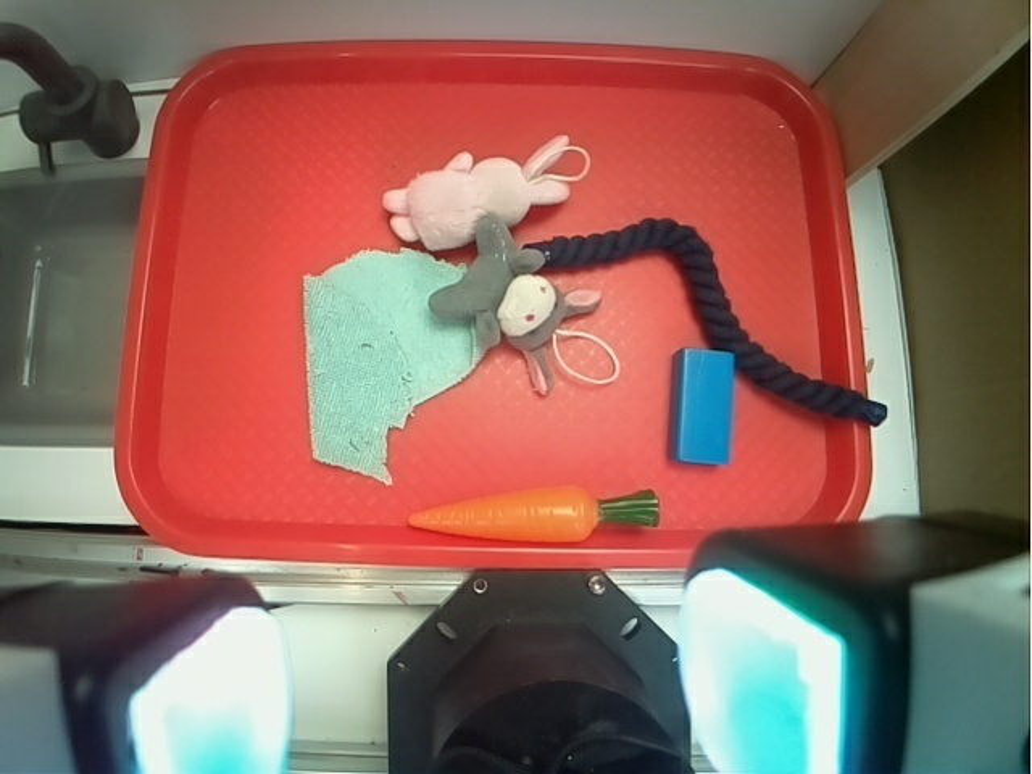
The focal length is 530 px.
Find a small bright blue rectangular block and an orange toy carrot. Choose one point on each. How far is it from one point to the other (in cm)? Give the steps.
Small bright blue rectangular block: pixel (705, 405), depth ≈ 28.1 cm
Orange toy carrot: pixel (508, 515), depth ≈ 27.0 cm
Difference in the image plane ≈ 11.9 cm
Depth difference = 28.1 - 27.0 = 1.1 cm
Distance = √(difference in the image plane² + depth difference²) = √(11.9² + 1.1²) = 12.0 cm
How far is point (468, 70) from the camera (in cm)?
31.1
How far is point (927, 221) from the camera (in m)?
0.288
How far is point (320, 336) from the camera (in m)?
0.292
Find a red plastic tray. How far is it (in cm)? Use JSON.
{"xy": [484, 115], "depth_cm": 31.4}
